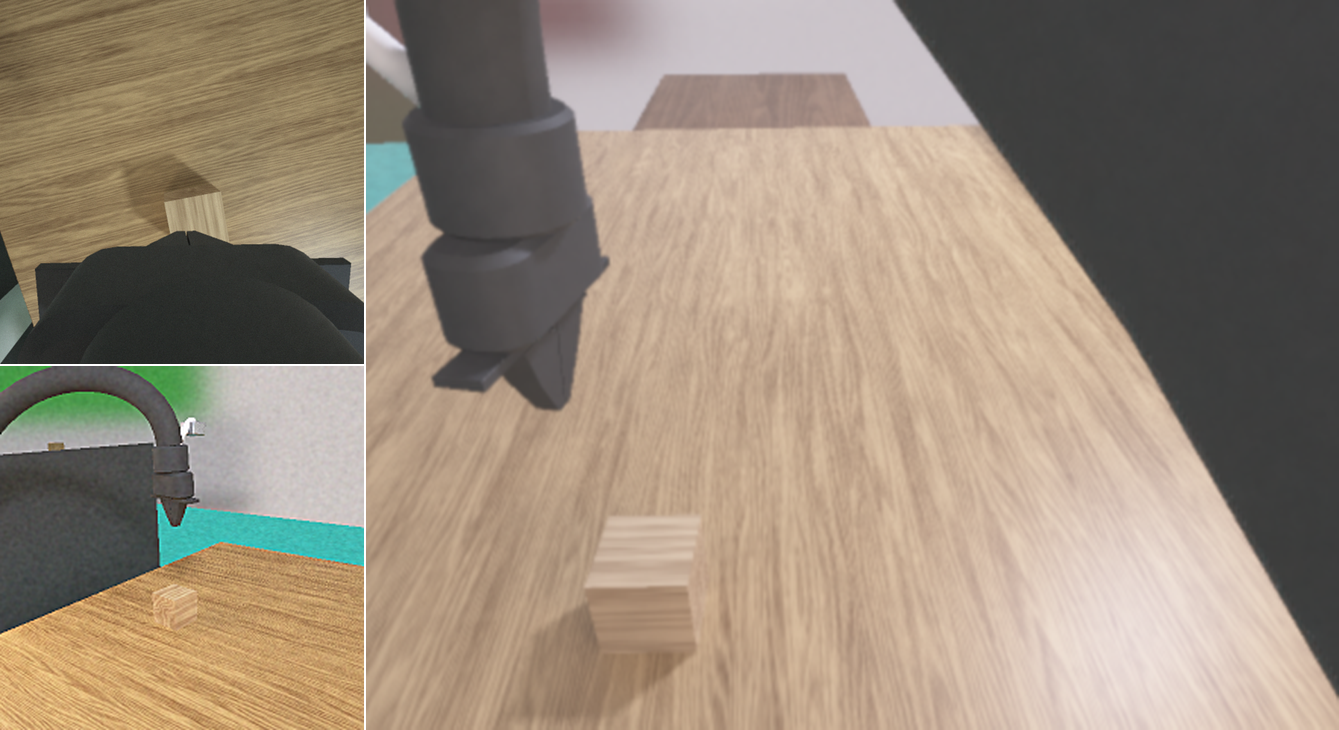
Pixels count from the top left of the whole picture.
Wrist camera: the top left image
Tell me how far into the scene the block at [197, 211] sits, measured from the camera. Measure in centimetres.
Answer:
28.4 cm
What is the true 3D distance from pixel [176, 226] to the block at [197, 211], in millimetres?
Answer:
27 mm
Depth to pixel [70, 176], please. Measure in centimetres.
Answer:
33.0 cm
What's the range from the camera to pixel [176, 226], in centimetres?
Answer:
28.5 cm
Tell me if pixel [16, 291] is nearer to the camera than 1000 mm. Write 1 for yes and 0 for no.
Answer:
1
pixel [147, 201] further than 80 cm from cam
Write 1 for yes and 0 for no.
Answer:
0
